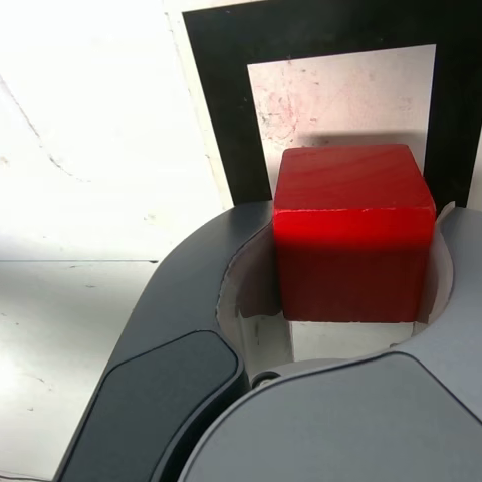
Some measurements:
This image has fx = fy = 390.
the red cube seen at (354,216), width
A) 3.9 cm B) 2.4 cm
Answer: A) 3.9 cm
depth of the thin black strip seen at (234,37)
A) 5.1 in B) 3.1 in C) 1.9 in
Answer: A) 5.1 in
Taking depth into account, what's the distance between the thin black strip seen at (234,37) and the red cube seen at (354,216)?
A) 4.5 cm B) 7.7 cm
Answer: B) 7.7 cm
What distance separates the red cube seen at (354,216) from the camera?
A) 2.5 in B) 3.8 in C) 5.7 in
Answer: B) 3.8 in
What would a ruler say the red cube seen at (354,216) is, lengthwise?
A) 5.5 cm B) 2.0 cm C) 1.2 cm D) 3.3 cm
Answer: A) 5.5 cm
